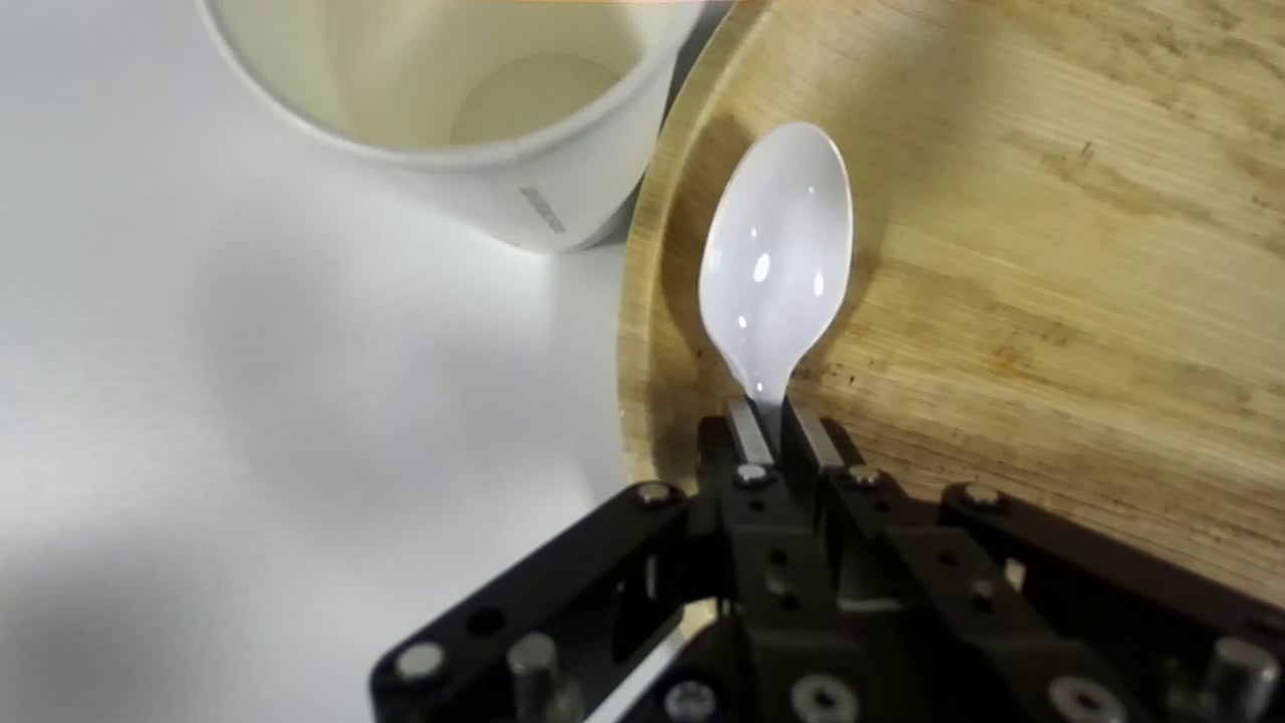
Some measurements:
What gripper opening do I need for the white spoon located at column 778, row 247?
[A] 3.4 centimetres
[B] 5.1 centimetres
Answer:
A
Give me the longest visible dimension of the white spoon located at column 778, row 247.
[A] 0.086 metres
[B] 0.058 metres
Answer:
B
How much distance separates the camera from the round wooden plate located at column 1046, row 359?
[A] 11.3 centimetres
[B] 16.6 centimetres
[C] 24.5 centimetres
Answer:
B
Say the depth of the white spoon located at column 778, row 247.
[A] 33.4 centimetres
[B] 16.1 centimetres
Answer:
B
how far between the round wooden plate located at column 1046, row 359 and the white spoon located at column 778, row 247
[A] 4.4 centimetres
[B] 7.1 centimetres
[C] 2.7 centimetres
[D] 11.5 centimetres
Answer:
B
